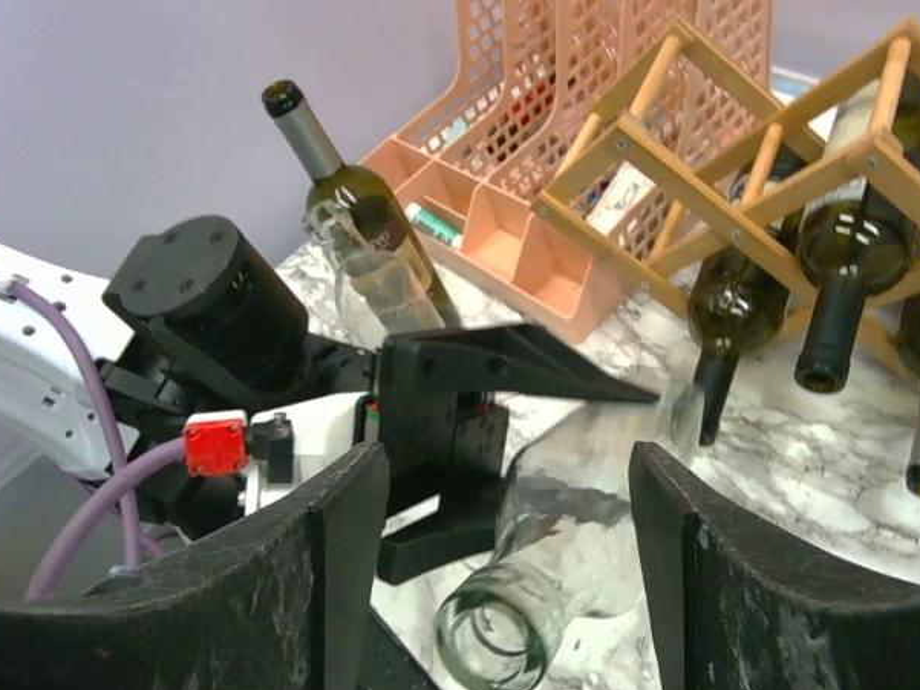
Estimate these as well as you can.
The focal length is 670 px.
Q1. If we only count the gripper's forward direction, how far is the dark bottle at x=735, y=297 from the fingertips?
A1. 28.0 cm

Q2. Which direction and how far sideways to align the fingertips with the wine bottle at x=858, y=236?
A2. Right: 21.0 cm

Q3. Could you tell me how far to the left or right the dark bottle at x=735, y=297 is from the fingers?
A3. Right: 15.6 cm

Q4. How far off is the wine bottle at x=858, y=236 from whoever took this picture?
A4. 41.7 cm

